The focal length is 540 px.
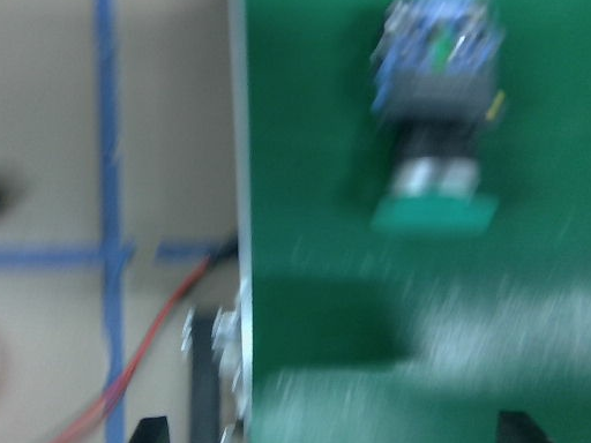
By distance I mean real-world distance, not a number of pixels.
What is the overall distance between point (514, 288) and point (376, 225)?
5.4 cm

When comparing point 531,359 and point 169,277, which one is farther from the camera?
point 169,277

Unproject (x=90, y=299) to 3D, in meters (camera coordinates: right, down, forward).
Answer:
(-0.101, 0.038, 0.261)

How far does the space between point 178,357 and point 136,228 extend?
2.62 inches

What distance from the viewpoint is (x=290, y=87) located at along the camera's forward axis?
0.625ft

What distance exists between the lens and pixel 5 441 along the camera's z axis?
25.8 centimetres

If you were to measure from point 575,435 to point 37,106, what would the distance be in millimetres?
273

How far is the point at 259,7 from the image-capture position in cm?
19.0

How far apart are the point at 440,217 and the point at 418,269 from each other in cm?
2.0

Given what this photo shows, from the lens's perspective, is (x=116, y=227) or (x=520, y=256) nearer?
(x=520, y=256)

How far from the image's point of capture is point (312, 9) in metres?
0.191

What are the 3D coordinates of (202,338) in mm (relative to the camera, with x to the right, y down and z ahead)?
(-38, 49, 220)

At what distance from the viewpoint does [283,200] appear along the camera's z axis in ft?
0.623

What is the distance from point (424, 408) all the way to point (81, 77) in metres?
0.217

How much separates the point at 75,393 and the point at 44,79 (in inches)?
6.14

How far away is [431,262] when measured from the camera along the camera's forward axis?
0.626 feet

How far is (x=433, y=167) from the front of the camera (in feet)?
0.610

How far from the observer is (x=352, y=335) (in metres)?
0.190

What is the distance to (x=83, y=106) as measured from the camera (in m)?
0.263

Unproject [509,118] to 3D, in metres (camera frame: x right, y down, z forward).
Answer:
(0.076, -0.037, 0.192)

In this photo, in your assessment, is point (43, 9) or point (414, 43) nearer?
point (414, 43)
